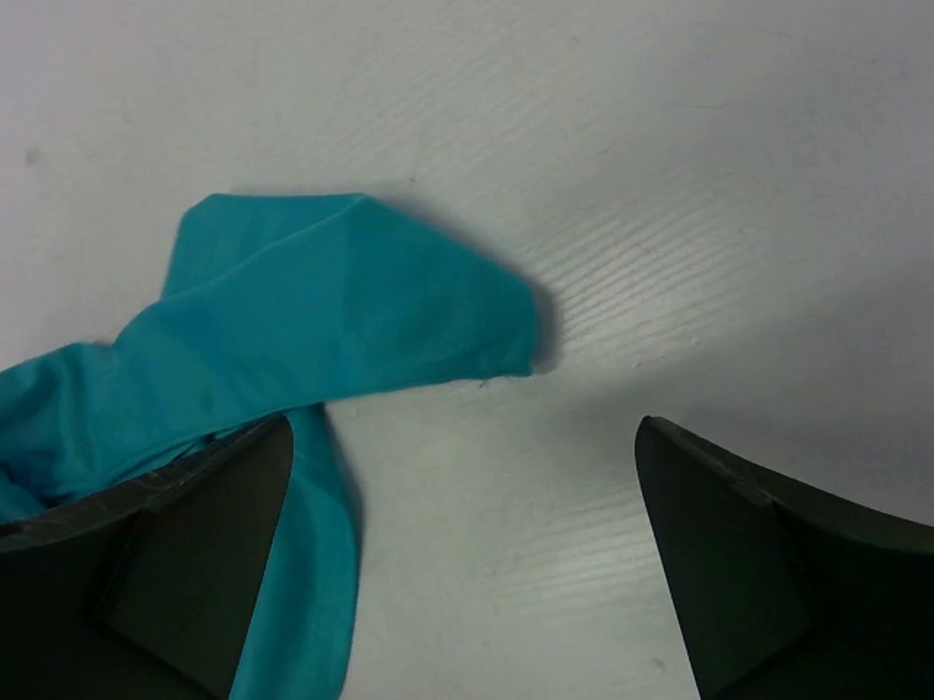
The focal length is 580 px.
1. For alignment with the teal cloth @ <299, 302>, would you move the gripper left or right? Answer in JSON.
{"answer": "left"}
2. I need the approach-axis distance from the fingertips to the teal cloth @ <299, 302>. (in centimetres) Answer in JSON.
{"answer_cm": 6.6}
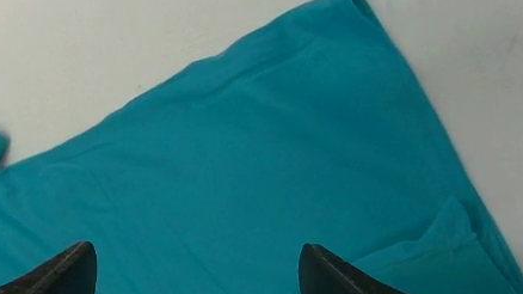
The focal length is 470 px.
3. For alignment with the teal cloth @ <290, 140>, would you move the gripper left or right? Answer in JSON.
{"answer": "right"}
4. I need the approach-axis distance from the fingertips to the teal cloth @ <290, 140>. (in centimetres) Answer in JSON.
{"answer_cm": 17.7}
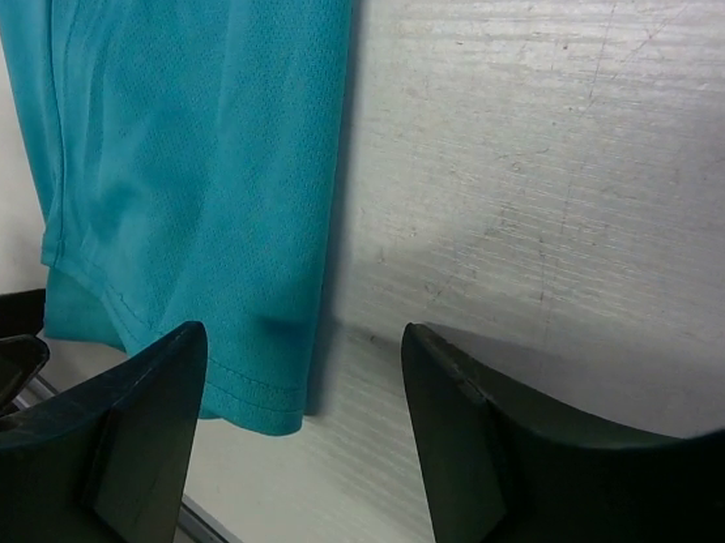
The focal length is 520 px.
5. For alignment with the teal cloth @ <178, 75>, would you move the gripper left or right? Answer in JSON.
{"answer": "left"}
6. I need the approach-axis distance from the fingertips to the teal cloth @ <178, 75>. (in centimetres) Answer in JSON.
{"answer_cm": 8.4}
